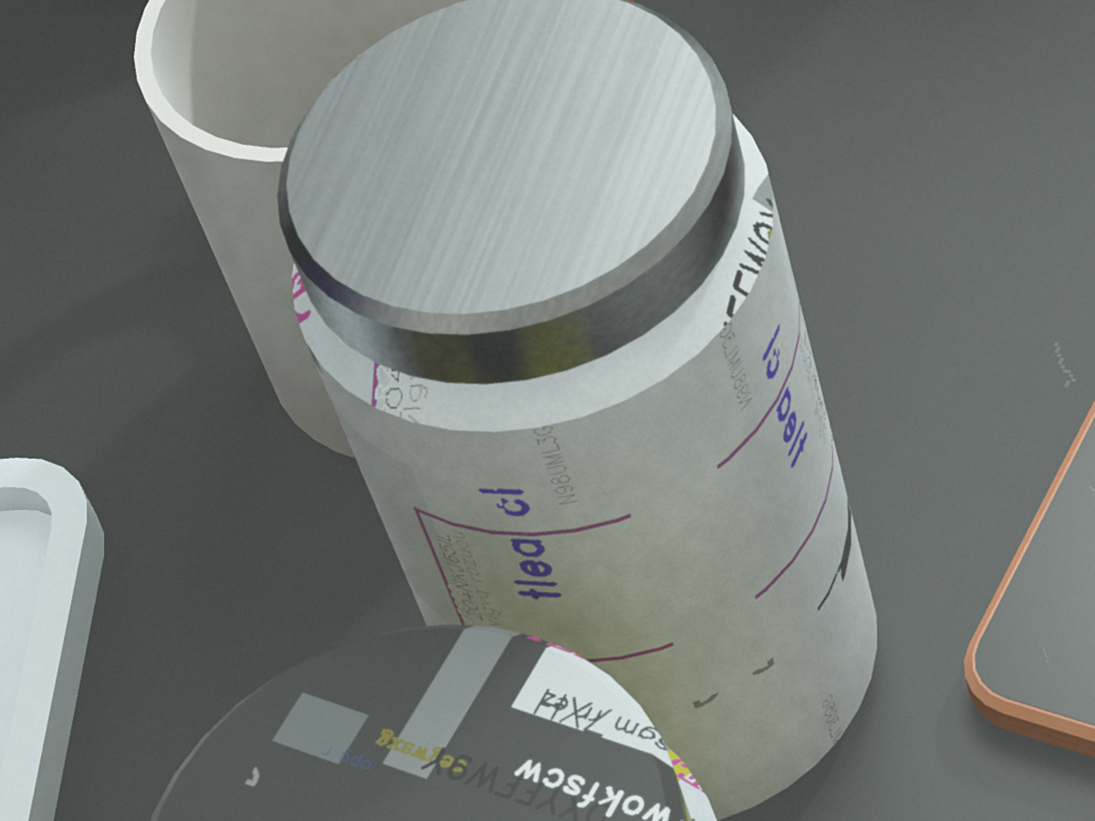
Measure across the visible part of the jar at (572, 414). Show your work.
Physical span ~ 7.1 cm
Endpoints: (359, 467), (812, 356)
Apparent span = sqrt((812 - 359)**2 + (467 - 356)**2) = 466 px
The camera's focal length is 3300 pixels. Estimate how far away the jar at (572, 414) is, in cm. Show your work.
Depth = focal length * physical span / apparent span = 3300 * 7.1 / 466 = 50.3 cm
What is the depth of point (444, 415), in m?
0.466
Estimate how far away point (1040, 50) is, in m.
0.645
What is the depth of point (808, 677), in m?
0.531
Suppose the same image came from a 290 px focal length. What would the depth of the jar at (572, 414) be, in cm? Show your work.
Depth = focal length * physical span / apparent span = 290 * 7.1 / 466 = 4.4 cm
